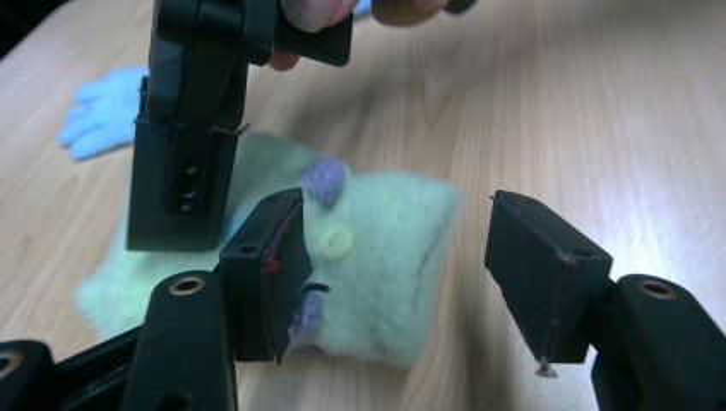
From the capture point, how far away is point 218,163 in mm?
85

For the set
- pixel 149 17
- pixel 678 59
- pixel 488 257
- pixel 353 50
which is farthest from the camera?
pixel 149 17

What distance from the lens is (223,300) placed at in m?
0.064

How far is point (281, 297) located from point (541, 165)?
0.114m

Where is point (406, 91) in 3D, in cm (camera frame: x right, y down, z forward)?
(2.3, -5.8, 18.8)

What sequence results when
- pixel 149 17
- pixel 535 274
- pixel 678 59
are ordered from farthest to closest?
pixel 149 17 → pixel 678 59 → pixel 535 274

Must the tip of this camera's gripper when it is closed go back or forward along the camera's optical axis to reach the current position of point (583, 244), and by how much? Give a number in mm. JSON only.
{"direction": "back", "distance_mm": 42}

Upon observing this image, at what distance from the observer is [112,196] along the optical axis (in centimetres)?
20.9

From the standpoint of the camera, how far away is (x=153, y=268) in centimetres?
9.8

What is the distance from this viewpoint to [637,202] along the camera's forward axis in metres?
0.125

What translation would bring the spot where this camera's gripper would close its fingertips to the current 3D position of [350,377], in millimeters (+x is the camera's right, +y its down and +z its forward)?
(-14, 49, 7)

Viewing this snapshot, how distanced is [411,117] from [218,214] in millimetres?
114

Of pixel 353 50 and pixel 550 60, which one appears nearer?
pixel 550 60

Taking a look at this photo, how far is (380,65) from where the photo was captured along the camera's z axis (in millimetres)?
206

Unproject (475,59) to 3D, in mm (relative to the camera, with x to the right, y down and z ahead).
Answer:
(58, -74, 188)

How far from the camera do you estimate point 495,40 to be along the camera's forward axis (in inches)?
7.54

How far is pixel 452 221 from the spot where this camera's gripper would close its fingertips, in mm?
37

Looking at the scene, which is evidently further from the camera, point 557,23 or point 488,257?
point 557,23

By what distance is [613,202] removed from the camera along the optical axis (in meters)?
0.127

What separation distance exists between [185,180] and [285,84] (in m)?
0.154

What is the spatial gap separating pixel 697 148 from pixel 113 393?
18.2 centimetres

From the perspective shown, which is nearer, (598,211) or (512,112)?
(598,211)

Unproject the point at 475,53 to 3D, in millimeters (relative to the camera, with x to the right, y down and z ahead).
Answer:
(59, -78, 190)

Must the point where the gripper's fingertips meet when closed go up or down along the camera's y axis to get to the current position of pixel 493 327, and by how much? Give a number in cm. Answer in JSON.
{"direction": "down", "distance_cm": 3.2}

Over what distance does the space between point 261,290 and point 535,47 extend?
17.9 centimetres

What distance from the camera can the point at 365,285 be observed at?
0.110 meters
